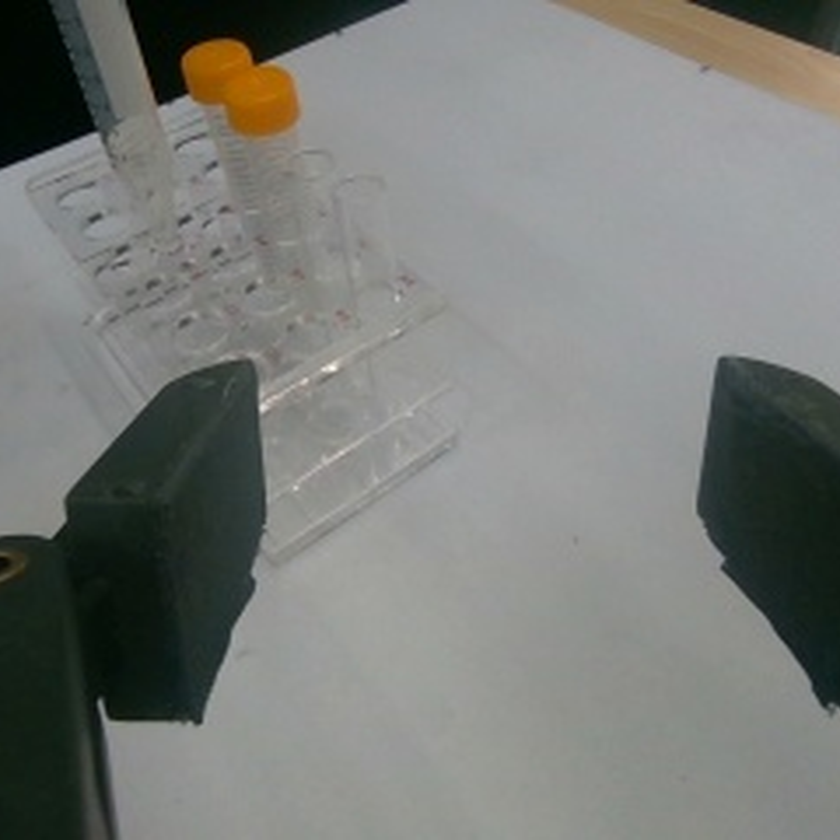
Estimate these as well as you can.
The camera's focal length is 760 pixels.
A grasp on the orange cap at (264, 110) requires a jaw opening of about 2.0 centimetres.
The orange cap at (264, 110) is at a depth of 21.2 centimetres.
